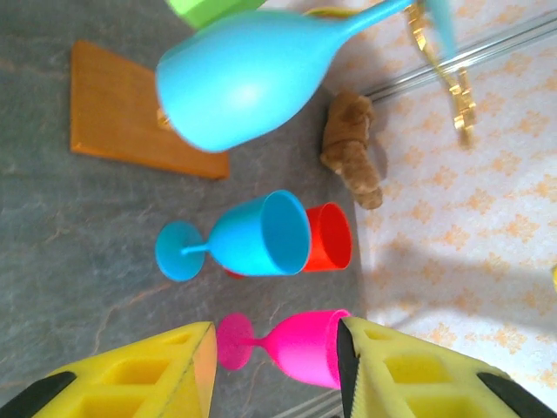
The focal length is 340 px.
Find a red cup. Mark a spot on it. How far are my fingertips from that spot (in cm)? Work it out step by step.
Where the fingertips would meet: at (278, 336), depth ≈ 9.4 cm
Red cup: at (332, 235), depth ≈ 44.7 cm
Forward = object depth − fingertip depth = 44.7 − 9.4 = 35.3 cm
Right of the fingertips ≈ 7.4 cm
Down from the fingertips ≈ -0.1 cm
Distance = √(forward² + right² + down²) = √(35.3² + 7.4² + (-0.1)²) = 36.1 cm
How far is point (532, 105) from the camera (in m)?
0.72
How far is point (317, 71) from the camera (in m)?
0.20
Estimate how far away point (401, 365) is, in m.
0.07
